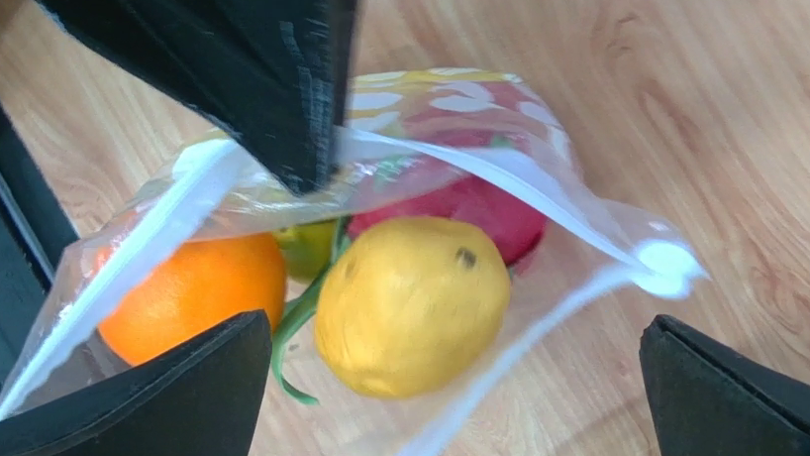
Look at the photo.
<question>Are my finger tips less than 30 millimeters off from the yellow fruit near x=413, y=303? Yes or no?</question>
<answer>no</answer>
